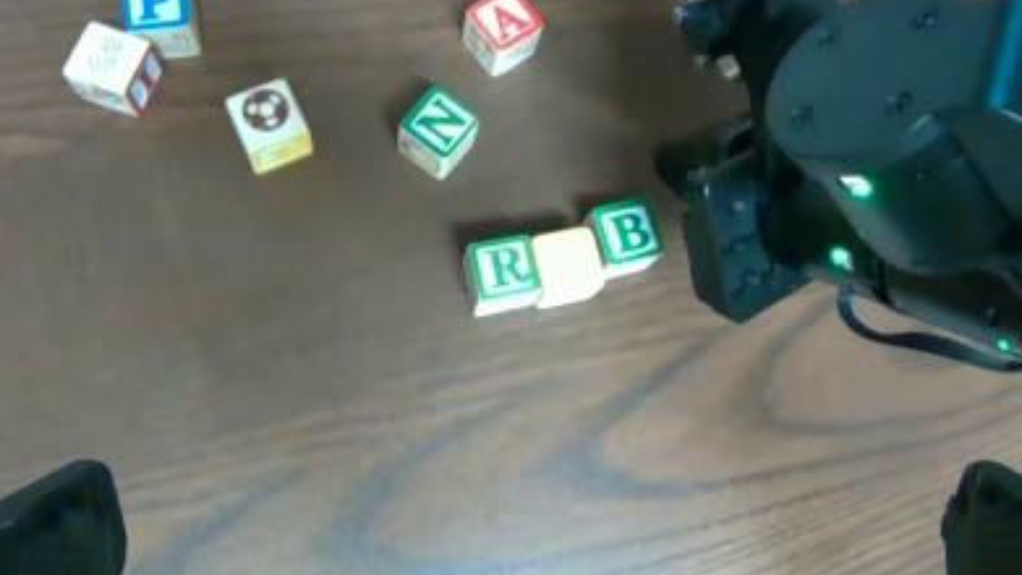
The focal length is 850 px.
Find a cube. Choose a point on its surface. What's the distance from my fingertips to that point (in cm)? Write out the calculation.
Where the fingertips would meet: at (517, 513), depth ≈ 9.5 cm
Cube: at (503, 27), depth ≈ 43.1 cm
Ahead = object depth - fingertip depth = 43.1 - 9.5 = 33.6 cm
Right of the fingertips ≈ -1.1 cm
Down from the fingertips ≈ -12.8 cm
Straight-line distance = √(ahead² + right² + down²) = √(33.6² + (-1.1)² + (-12.8)²) = 36.0 cm
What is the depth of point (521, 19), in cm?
43.3
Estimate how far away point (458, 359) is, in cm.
40.9
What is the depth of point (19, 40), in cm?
41.6
